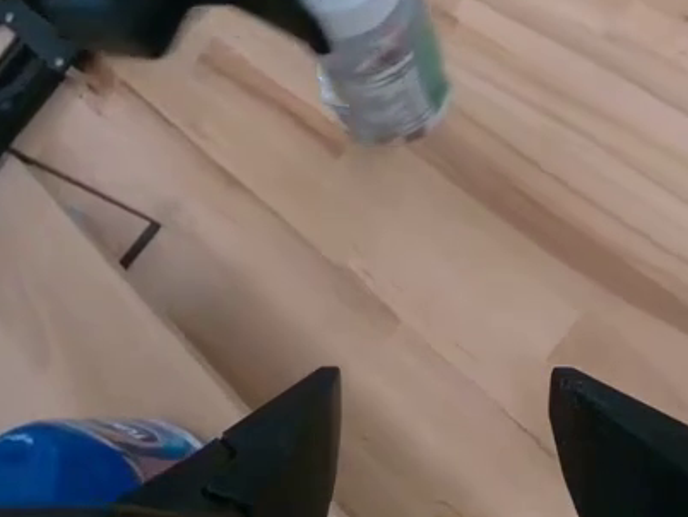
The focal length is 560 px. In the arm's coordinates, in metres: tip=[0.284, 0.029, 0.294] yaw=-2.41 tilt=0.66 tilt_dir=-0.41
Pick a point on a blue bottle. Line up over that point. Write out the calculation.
Blue bottle: at (59, 461)
Where the gripper would land: (548, 412)
Offset right in the image ≈ -0.174 m
Offset up in the image ≈ -0.022 m
Image right, in the arm's axes = (cos(yaw), sin(yaw)) = (cos(-2.41), sin(-2.41)) = (-0.744, -0.668)
Image up, in the arm's axes = (-sin(yaw), cos(yaw)) = (0.668, -0.744)
Move = offset right × image right + offset up × image up = -0.174 × (-0.744, -0.668) + (-0.022) × (0.668, -0.744) = (0.115, 0.133) m
Goal = tip + move = (0.284, 0.029) + (0.115, 0.133) = (0.399, 0.162) m
Length of the move = √(0.115² + 0.133²) = 0.176 m
Lined up before the move (within 0.02 m)? 0.176 ≥ 0.02, so no
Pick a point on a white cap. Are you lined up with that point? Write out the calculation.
White cap: at (353, 16)
Where the gripper would land: (548, 412)
Offset right in the image ≈ -0.063 m
Offset up in the image ≈ 0.171 m
Image right, in the arm's axes = (cos(yaw), sin(yaw)) = (cos(-2.41), sin(-2.41)) = (-0.744, -0.668)
Image up, in the arm's axes = (-sin(yaw), cos(yaw)) = (0.668, -0.744)
Move = offset right × image right + offset up × image up = -0.063 × (-0.744, -0.668) + 0.171 × (0.668, -0.744) = (0.161, -0.085) m
Goal = tip + move = (0.284, 0.029) + (0.161, -0.085) = (0.445, -0.056) m
Length of the move = √(0.161² + (-0.085)²) = 0.182 m
Lined up (within 0.02 m)? 0.182 ≥ 0.02, so no
